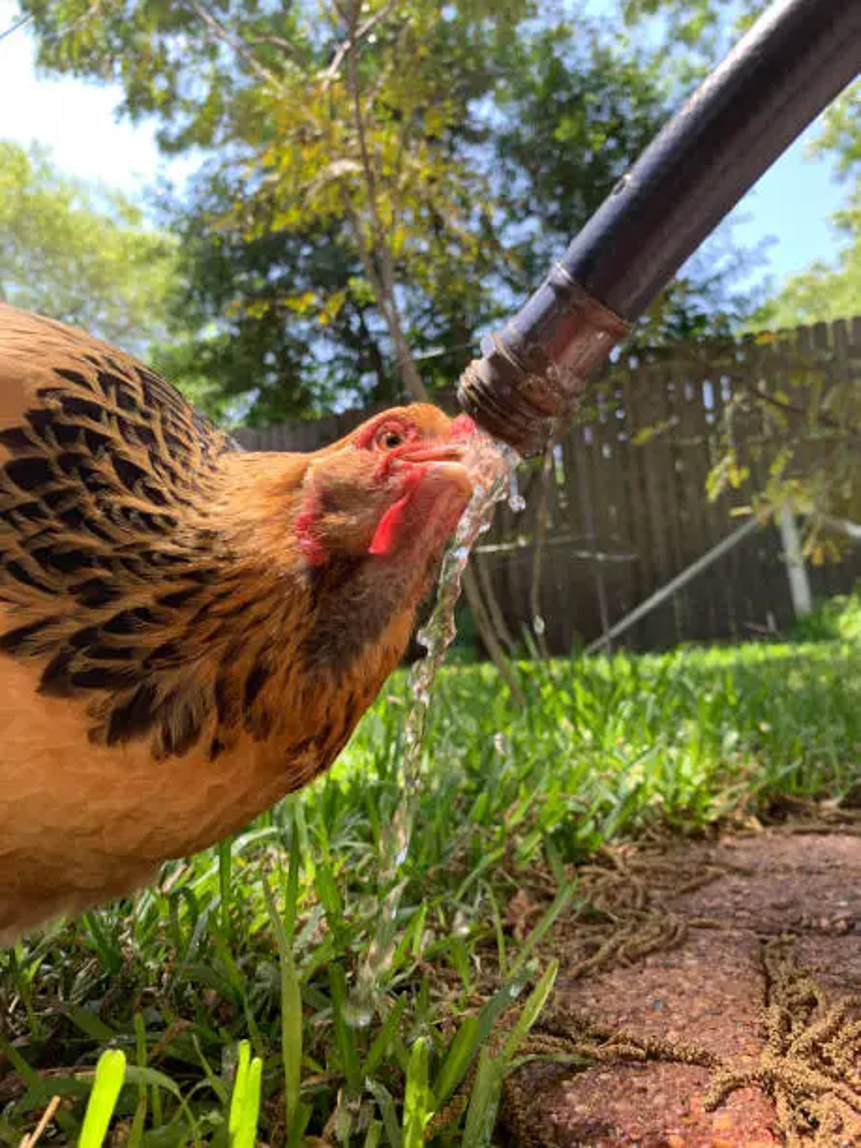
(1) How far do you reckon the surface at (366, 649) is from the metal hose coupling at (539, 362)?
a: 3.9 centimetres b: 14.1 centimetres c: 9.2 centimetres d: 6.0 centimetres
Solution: c
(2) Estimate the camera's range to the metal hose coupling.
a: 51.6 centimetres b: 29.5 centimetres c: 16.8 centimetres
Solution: b
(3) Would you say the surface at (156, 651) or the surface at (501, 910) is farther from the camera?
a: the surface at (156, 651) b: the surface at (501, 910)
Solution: b
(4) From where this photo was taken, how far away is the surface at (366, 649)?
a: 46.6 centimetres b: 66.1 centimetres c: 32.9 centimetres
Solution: c
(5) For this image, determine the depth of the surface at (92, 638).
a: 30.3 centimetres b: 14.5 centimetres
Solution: a
